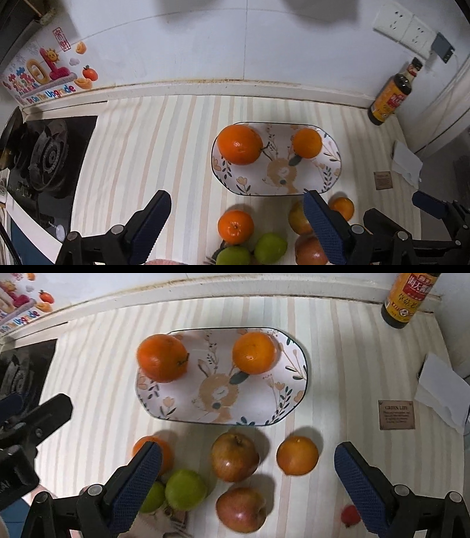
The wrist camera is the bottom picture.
> What's the camera's distance to the small card at column 396, row 415?
A: 293 mm B: 155 mm
A: 293 mm
> Tell me the distance from the camera to the large orange at column 162, row 363.
A: 291 mm B: 514 mm C: 1599 mm D: 906 mm
A: 291 mm
> More than 40 mm wide: is that true of the smaller orange at column 253, row 352?
A: Yes B: No
A: Yes
> Find the distance between the patterned oval plate at column 220, row 400 and the camera.
A: 161 mm B: 667 mm C: 328 mm D: 1356 mm
C: 328 mm
> How far does the sauce bottle at column 412, row 282 lie from the point of view of this shot?
A: 242 mm B: 988 mm C: 489 mm D: 120 mm
A: 242 mm
